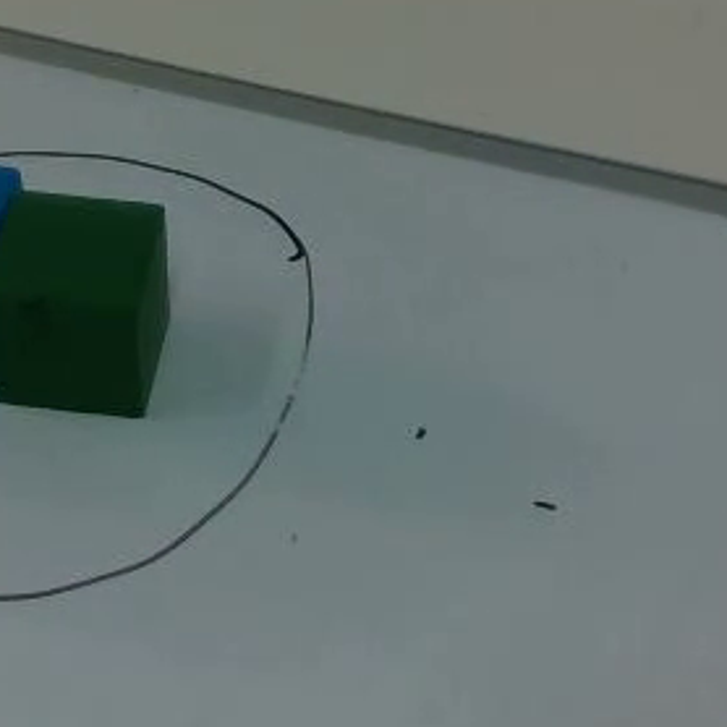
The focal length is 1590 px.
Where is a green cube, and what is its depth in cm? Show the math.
Location: (74, 291)
Edge pixels: (62, 409), (85, 198)
Size in the image = √((85 - 62)² + (409 - 198)²) = 212 px
Physical size ≈ 6.6 cm
Depth = focal length · physical size / size in the image = 1590 · 6.6 / 212 = 49.5 cm
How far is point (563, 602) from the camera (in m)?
0.456
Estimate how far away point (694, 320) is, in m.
0.533
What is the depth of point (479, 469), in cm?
49.1
